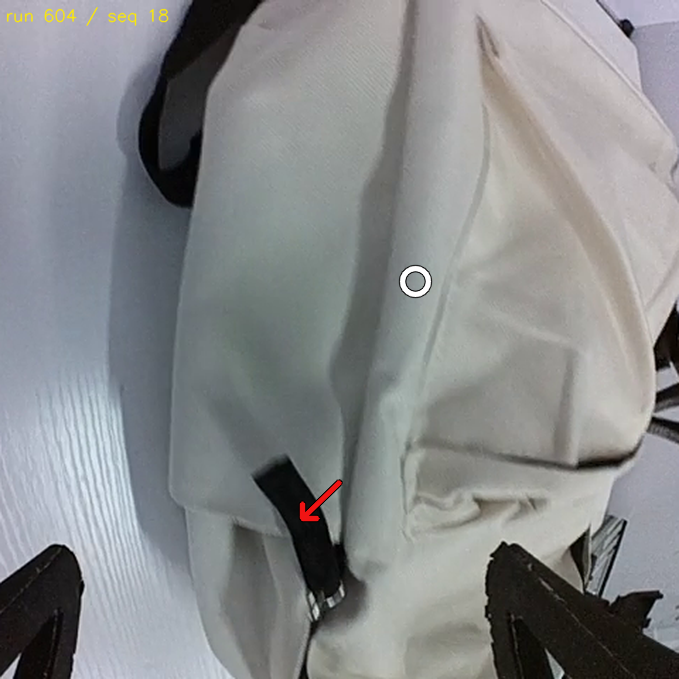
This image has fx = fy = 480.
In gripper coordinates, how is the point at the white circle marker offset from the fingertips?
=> right by 0.032 m, up by 0.046 m and forward by 0.054 m
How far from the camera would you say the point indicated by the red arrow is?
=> 0.127 m
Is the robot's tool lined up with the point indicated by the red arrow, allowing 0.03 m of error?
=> yes
